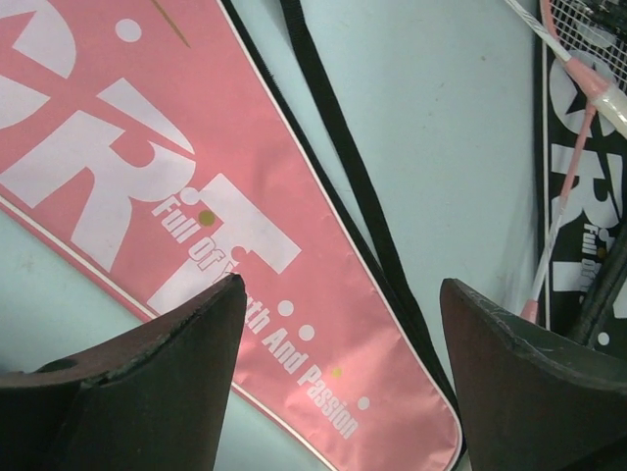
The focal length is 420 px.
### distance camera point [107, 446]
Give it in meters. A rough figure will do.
0.07 m

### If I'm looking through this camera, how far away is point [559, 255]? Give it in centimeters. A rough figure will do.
40 cm

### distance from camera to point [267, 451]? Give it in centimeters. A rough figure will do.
32 cm

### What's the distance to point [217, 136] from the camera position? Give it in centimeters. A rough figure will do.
31 cm

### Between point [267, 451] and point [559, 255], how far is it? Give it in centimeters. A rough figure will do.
32 cm

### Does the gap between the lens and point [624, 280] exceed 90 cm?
no

